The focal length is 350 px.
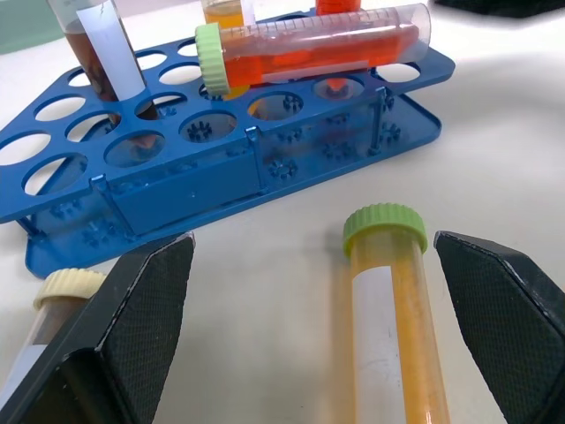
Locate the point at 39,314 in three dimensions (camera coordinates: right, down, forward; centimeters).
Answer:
(-9.2, 3.8, 13.3)

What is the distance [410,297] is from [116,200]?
13.1cm

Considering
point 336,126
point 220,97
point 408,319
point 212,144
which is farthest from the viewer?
point 336,126

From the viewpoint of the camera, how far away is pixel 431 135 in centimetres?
21.6

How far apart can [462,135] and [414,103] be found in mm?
40

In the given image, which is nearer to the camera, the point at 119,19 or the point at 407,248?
the point at 407,248

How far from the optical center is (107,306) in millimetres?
62

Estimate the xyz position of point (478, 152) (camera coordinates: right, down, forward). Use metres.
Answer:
(0.118, -0.036, 0.207)

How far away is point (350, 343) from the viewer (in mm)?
141

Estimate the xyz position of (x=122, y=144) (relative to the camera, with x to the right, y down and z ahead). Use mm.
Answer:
(-81, -36, 180)

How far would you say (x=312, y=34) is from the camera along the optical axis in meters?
0.182

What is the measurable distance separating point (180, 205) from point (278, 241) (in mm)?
52

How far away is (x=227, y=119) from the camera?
18.8 centimetres

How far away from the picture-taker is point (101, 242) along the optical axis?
183 mm

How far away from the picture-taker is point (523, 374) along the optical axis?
6.6 cm

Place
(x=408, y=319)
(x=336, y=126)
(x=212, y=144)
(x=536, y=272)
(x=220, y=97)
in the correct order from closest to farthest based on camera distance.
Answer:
(x=536, y=272), (x=408, y=319), (x=212, y=144), (x=220, y=97), (x=336, y=126)

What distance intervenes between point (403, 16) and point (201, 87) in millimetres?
116

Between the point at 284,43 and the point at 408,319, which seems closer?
the point at 408,319

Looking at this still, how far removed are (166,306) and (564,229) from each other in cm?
18.3

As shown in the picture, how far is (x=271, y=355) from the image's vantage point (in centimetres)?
14.0

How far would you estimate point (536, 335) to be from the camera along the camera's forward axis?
0.062 metres

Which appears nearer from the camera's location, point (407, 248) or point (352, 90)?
point (407, 248)

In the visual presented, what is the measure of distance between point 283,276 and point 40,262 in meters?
0.125
